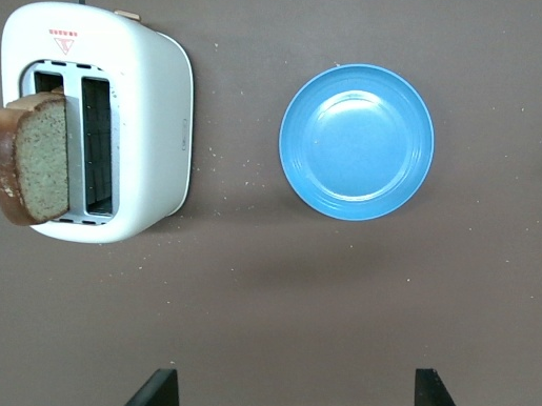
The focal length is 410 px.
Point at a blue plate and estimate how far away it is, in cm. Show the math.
Pixel: (357, 141)
Opposite edges: (356, 64), (356, 220)
Apparent size = 220 - 64 = 156 px
Actual size: about 19.8 cm
Depth = focal length * actual size / apparent size = 410 * 19.8 / 156 = 52.0 cm
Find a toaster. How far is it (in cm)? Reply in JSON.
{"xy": [142, 125], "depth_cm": 38.4}
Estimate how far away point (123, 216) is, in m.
0.398
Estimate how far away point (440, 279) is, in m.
0.601
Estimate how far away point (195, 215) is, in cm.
56.6
